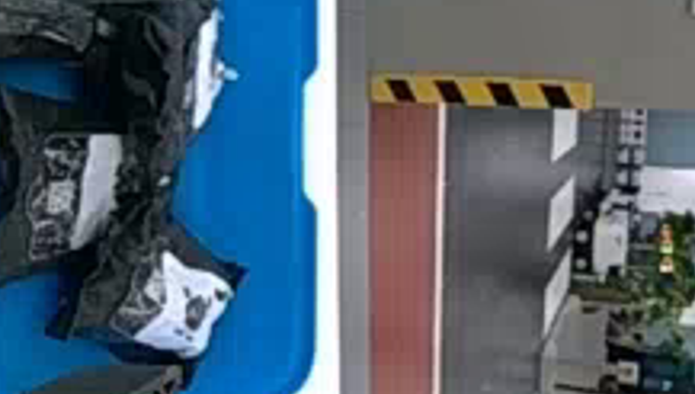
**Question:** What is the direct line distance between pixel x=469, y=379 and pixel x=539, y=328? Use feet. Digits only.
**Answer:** 8.7

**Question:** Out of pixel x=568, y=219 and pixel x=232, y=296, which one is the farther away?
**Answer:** pixel x=568, y=219

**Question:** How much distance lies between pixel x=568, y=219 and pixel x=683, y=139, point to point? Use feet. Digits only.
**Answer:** 12.4

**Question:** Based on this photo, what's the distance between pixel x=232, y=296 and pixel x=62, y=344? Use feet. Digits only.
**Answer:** 0.3

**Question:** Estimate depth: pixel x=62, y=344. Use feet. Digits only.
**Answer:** 1.2

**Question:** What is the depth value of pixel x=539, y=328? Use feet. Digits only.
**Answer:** 22.3

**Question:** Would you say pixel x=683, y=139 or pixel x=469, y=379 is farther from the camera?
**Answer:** pixel x=683, y=139

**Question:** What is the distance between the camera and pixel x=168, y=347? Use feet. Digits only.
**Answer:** 1.3

